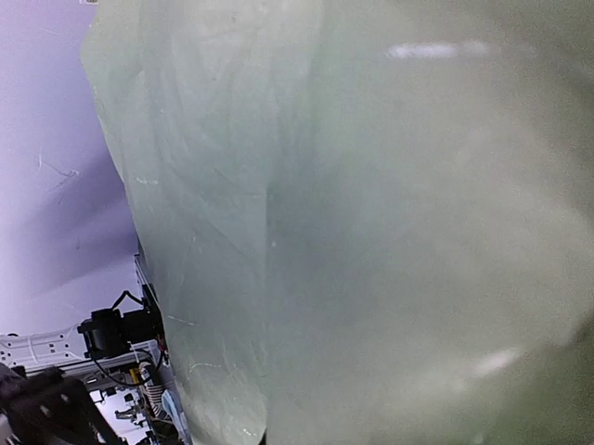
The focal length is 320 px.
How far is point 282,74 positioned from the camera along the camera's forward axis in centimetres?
16.4

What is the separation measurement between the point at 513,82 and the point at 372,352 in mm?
118

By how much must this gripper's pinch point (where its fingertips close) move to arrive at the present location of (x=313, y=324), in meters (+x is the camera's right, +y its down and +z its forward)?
(0.004, -0.003, 0.060)

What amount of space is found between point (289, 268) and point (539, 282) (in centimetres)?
12.1

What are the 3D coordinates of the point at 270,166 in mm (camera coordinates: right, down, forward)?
(-18, -31, 180)

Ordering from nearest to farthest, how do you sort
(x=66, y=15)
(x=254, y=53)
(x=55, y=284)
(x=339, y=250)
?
(x=339, y=250)
(x=254, y=53)
(x=66, y=15)
(x=55, y=284)

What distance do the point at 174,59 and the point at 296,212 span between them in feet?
0.591

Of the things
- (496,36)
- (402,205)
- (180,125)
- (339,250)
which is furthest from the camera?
(180,125)

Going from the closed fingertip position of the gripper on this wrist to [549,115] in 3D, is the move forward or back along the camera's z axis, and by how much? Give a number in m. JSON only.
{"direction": "back", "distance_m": 0.024}

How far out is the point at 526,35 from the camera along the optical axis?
67 mm

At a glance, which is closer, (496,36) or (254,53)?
(496,36)

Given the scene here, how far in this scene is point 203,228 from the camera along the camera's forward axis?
20.9 centimetres

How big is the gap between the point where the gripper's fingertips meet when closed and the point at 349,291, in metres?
0.053

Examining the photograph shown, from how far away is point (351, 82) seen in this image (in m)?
0.127

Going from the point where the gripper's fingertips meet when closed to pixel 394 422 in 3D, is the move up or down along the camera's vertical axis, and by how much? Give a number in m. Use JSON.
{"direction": "down", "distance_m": 0.035}

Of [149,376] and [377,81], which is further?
[149,376]

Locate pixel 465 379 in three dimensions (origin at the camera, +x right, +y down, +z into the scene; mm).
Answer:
(61, 59, 96)

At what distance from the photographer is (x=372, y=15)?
0.109 metres

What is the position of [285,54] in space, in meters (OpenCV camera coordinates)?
(-0.009, -0.093, 0.159)

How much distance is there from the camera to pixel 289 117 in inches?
6.45

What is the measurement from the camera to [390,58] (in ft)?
0.360

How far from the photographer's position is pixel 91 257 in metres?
0.619

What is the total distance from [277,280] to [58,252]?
0.664 meters

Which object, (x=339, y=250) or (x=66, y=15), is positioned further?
(x=66, y=15)

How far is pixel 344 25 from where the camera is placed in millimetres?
122

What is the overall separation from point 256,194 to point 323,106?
0.070 m

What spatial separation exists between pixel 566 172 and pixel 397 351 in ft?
0.303
